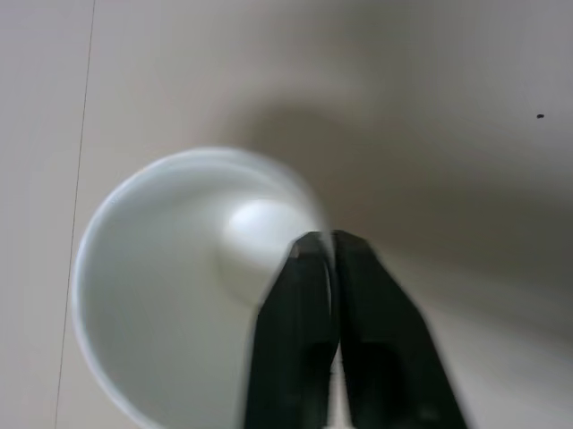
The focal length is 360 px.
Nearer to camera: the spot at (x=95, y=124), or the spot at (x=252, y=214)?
the spot at (x=252, y=214)

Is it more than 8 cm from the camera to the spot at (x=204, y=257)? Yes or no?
yes

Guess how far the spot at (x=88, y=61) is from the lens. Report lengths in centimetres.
25.4 cm

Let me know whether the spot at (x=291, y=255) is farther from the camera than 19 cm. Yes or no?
no

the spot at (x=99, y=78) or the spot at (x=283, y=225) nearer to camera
the spot at (x=283, y=225)

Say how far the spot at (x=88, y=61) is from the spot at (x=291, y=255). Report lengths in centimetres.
25.7 cm

